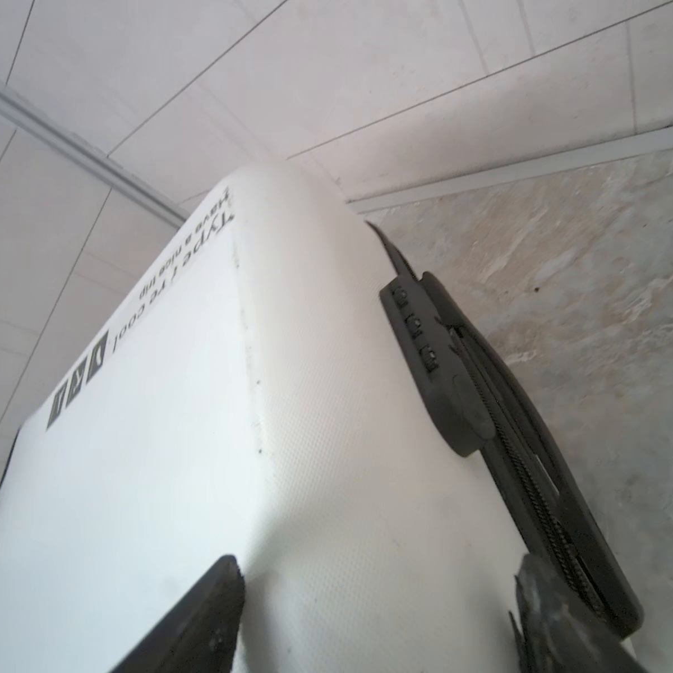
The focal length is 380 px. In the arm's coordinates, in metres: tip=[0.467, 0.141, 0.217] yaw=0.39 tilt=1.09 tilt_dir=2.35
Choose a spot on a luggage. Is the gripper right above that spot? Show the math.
Luggage: at (130, 496)
Where the gripper would land: (365, 578)
Error right in the image ≈ -0.100 m
Error up in the image ≈ 0.028 m
Image right, in the arm's axes = (cos(yaw), sin(yaw)) = (cos(0.39), sin(0.39)) = (0.925, 0.380)
Image up, in the arm's axes = (-sin(yaw), cos(yaw)) = (-0.380, 0.925)
Move = error right × image right + error up × image up = -0.100 × (0.925, 0.380) + 0.028 × (-0.380, 0.925) = (-0.103, -0.012) m
Target = tip + move = (0.467, 0.141) + (-0.103, -0.012) = (0.364, 0.129) m
Length of the move = √((-0.103)² + (-0.012)²) = 0.104 m
Lined up (within 0.02 m)? 0.104 ≥ 0.02, so no
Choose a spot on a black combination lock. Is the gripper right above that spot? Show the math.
Black combination lock: at (424, 349)
Where the gripper would land: (365, 578)
Error right in the image ≈ 0.014 m
Error up in the image ≈ 0.063 m
Image right, in the arm's axes = (cos(yaw), sin(yaw)) = (cos(0.39), sin(0.39)) = (0.925, 0.380)
Image up, in the arm's axes = (-sin(yaw), cos(yaw)) = (-0.380, 0.925)
Move = error right × image right + error up × image up = 0.014 × (0.925, 0.380) + 0.063 × (-0.380, 0.925) = (-0.011, 0.064) m
Target = tip + move = (0.467, 0.141) + (-0.011, 0.064) = (0.456, 0.205) m
Length of the move = √((-0.011)² + 0.064²) = 0.065 m
Lined up (within 0.02 m)? 0.065 ≥ 0.02, so no
